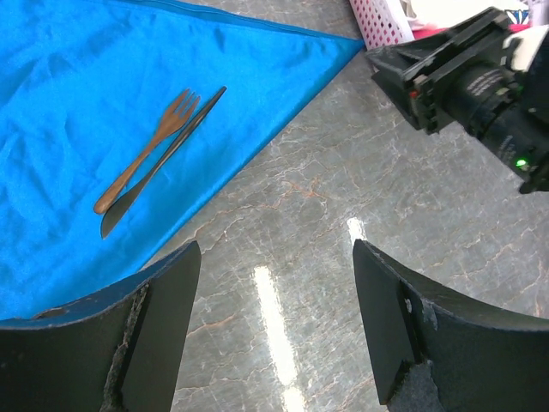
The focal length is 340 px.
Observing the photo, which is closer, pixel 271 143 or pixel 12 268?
pixel 12 268

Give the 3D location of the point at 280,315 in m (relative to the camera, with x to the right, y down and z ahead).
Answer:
(0.002, 0.121, 0.378)

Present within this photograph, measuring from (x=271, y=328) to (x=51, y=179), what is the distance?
268 mm

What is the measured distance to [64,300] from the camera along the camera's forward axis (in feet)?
1.00

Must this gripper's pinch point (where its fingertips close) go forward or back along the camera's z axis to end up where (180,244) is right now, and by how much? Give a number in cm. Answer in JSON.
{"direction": "forward", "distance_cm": 20.3}

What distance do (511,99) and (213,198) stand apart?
0.29m

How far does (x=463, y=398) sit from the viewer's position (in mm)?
66

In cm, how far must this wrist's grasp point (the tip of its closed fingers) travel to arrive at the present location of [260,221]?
23.9

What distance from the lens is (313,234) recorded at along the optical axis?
0.41 meters

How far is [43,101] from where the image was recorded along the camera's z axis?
32.5cm

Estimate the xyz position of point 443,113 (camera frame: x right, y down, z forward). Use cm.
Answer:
(16.3, -9.3, 33.1)

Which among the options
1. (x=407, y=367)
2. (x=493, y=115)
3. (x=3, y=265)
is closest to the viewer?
(x=407, y=367)

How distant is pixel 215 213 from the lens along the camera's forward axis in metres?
0.37

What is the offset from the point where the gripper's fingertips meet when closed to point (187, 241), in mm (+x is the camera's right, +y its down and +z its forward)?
(-95, 17, 206)

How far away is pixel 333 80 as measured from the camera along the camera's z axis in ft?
1.49

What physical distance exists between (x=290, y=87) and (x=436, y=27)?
7.87 inches

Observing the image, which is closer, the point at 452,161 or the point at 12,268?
the point at 12,268

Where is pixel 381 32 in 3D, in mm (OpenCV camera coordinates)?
(129, -221, 422)

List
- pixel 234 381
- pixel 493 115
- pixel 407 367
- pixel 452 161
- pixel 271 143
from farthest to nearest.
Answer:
pixel 452 161 → pixel 271 143 → pixel 234 381 → pixel 493 115 → pixel 407 367

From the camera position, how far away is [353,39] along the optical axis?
47.6 cm

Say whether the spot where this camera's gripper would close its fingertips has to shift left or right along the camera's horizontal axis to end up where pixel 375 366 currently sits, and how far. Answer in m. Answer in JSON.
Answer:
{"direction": "right", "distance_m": 0.035}

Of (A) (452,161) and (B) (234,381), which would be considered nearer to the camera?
(B) (234,381)

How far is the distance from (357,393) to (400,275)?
1.179ft

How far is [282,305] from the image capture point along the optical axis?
1.249 ft

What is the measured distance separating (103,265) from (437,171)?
0.45m

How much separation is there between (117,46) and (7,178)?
0.17m

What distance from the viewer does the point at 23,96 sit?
12.59 inches
